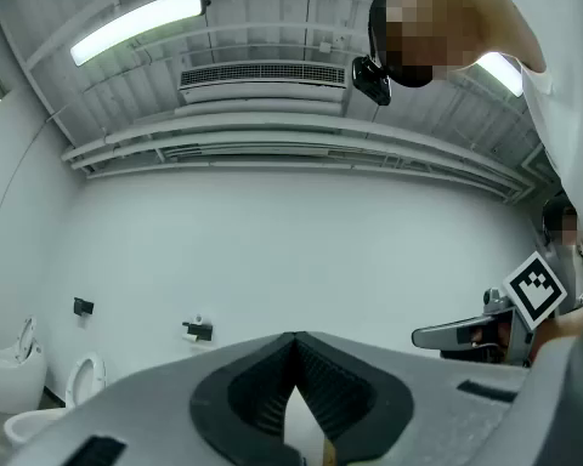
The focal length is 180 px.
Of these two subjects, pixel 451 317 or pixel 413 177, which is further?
pixel 413 177

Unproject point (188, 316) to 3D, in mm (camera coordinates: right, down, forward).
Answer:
(-694, 558, 1071)

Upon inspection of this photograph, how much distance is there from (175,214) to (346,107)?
1877mm

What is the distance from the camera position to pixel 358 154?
175.0cm

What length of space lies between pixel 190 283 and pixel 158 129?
4.490 ft

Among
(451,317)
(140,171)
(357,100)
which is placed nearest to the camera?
(451,317)

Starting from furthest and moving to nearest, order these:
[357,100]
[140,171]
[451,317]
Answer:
[140,171] > [357,100] > [451,317]

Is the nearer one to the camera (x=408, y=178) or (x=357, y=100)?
(x=357, y=100)

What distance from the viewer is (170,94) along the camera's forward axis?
1.34 m

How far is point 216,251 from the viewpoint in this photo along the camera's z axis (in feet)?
4.27

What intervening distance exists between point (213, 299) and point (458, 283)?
77.82 inches

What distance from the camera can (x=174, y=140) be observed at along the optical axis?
1408mm

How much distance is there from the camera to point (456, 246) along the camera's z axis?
140.0cm

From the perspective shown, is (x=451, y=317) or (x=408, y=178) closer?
(x=451, y=317)

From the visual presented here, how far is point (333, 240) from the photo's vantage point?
138.2cm

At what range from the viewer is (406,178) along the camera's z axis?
1.79m

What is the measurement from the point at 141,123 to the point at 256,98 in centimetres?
126.7

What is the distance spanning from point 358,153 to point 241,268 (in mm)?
1572

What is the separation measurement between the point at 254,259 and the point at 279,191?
2.161 feet

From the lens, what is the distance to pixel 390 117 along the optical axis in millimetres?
1575

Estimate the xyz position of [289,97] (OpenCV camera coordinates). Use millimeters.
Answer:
(-12, -1074, 1275)

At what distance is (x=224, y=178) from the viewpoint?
166.0cm

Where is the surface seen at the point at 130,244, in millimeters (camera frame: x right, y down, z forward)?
(-1411, 87, 1299)
